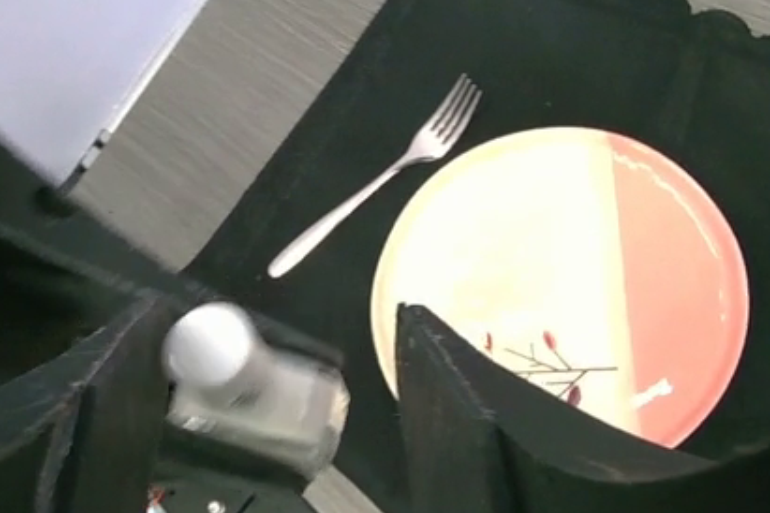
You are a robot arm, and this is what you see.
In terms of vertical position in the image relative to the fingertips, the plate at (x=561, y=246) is further up.
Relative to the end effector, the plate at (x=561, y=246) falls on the right.
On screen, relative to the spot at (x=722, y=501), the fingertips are higher.
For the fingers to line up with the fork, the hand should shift 10 centimetres to the right.
